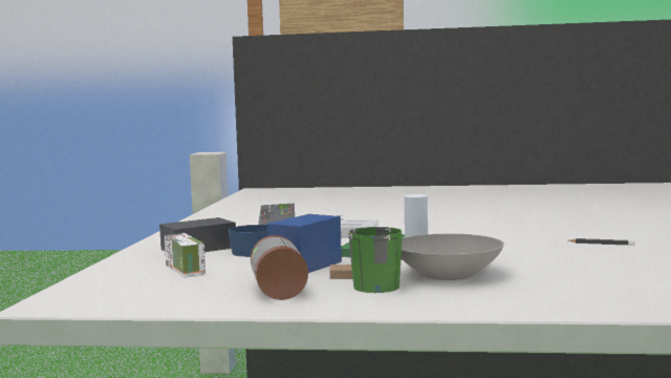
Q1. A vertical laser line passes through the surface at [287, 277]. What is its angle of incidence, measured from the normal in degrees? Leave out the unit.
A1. 90

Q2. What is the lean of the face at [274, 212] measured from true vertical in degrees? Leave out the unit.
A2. 0

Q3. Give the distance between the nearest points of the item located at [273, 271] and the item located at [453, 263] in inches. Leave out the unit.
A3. 4

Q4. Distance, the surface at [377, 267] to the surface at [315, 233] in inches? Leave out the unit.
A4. 5

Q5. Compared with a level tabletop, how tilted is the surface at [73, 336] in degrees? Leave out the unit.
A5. 90

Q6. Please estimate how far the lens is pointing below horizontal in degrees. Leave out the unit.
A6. 7

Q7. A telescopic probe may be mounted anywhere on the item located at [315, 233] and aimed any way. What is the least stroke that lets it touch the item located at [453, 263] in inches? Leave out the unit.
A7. 3

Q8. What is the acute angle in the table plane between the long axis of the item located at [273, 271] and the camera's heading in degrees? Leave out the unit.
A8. 10

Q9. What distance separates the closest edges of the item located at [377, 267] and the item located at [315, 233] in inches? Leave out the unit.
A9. 3

